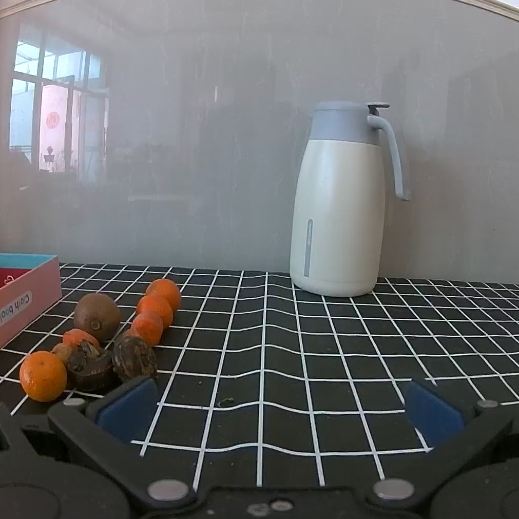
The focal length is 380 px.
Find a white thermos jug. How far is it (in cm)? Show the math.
Pixel: (341, 186)
Endpoints: (296, 191), (384, 203)
Apparent span = sqrt((384 - 296)^2 + (203 - 191)^2) = 89 px
Real span: about 12.4 cm
Depth = focal length * real span / apparent span = 380 * 12.4 / 89 = 52.9 cm
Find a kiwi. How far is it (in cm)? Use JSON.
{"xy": [95, 313], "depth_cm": 34.3}
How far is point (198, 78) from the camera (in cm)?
55.6
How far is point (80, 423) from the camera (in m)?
0.072
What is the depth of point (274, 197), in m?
0.614
